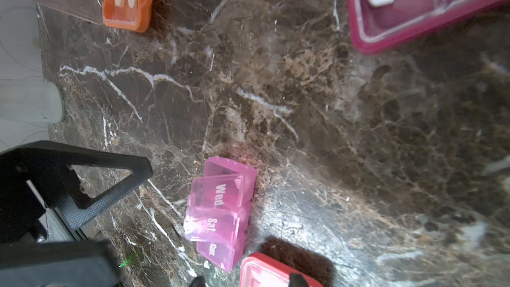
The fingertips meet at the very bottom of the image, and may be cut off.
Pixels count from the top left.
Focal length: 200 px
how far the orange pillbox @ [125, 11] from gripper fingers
Around 24.9 centimeters
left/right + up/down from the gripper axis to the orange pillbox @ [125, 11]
Left by 12.1 centimeters, then up by 13.2 centimeters
